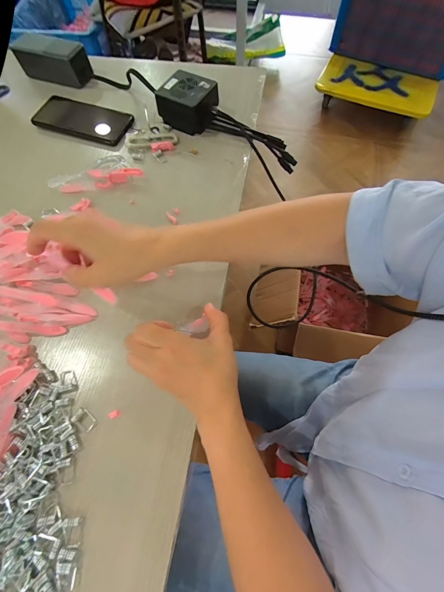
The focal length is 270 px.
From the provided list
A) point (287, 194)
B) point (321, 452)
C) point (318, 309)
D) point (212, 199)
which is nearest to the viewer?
point (321, 452)

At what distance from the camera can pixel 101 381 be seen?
0.30 meters

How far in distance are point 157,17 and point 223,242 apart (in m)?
1.45

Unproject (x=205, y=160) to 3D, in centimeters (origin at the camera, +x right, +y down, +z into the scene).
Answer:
(-2.5, -21.2, 42.8)

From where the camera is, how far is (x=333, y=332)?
678 millimetres

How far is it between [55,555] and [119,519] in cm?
5.5

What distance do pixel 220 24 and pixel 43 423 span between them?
8.332 feet

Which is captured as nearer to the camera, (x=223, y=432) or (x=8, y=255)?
(x=223, y=432)

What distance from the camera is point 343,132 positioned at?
1.52 metres

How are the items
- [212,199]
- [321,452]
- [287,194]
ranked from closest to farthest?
1. [321,452]
2. [212,199]
3. [287,194]

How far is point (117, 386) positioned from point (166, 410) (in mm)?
60

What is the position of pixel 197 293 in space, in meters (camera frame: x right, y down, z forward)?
(-0.030, -0.003, 0.342)

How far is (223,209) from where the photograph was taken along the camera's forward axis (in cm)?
39.4

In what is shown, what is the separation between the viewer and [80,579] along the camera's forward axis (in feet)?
0.76

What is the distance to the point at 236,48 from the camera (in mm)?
1636

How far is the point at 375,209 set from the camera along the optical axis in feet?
0.80

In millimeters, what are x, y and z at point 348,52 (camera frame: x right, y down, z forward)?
(704, -1350, 1520)

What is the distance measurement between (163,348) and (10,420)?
17.4 cm

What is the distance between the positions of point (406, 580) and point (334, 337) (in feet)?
1.79

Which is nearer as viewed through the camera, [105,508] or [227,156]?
[105,508]

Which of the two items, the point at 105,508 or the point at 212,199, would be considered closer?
the point at 105,508

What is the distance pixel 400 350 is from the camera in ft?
0.80

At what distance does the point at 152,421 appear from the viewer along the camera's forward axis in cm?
28.3
